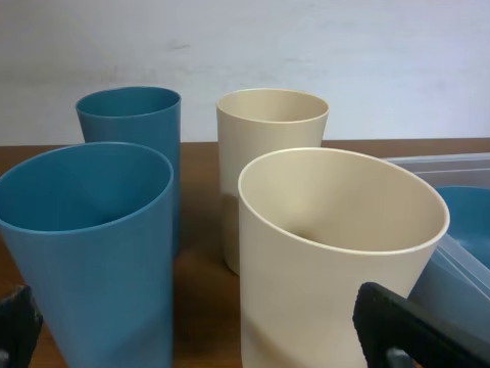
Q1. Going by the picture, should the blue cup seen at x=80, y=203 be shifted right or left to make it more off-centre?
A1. left

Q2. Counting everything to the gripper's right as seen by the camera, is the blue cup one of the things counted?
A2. no

